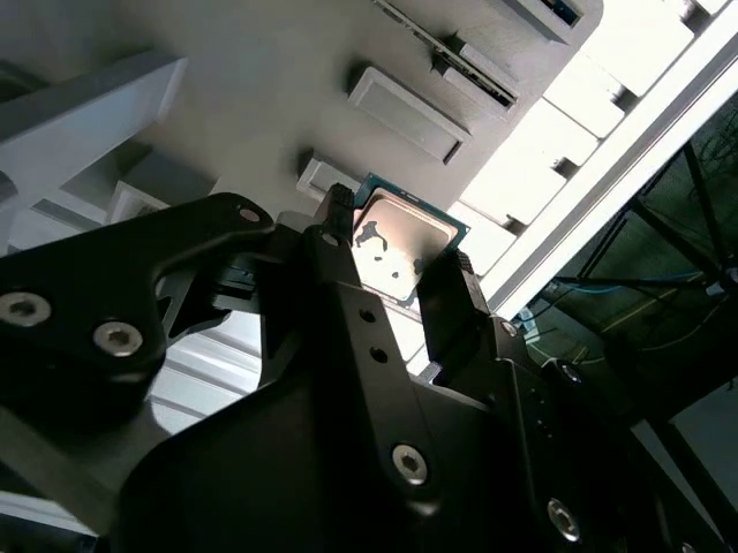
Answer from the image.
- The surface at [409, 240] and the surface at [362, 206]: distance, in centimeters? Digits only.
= 1.9
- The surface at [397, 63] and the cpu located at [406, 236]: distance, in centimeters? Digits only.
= 9.7
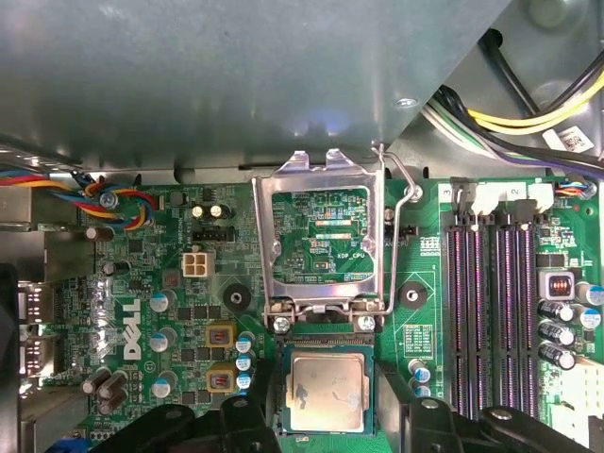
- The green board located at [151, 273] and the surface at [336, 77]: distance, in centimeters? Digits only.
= 12.2
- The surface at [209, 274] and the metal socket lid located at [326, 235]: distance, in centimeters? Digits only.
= 5.1
